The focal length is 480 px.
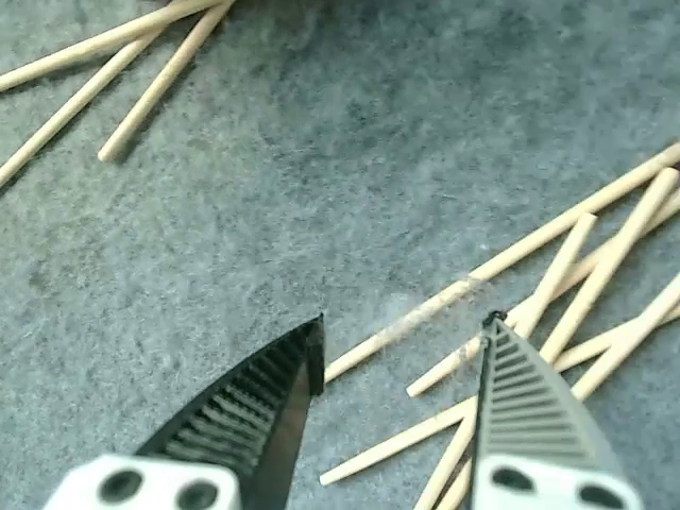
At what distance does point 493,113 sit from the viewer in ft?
0.565

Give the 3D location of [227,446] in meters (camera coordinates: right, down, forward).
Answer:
(-0.020, 0.034, 0.085)

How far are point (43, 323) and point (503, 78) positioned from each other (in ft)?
0.740

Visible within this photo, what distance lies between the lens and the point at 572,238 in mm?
169

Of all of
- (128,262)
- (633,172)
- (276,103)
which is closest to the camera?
(633,172)

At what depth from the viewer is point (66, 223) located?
218 mm

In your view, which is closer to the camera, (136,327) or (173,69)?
(173,69)

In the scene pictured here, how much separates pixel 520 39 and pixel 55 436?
26.5 cm

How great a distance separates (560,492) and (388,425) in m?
0.128

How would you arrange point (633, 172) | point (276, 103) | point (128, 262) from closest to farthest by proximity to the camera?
point (633, 172)
point (276, 103)
point (128, 262)

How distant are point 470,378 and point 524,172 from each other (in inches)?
3.13

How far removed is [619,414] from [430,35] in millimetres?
153

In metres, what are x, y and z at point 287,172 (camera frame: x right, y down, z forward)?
(-0.021, -0.033, 0.191)

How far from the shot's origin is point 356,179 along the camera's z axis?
0.610 ft

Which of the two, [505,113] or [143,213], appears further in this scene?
[143,213]

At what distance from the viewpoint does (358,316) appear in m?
0.192

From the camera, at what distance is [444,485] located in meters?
0.190

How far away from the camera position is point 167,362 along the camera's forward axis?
0.700 feet

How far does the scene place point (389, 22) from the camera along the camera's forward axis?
17.6 cm

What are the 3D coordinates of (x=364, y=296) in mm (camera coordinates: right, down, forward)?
(10, 17, 191)

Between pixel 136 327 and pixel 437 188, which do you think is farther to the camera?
pixel 136 327

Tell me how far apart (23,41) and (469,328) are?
0.229m

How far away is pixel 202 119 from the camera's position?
197 mm
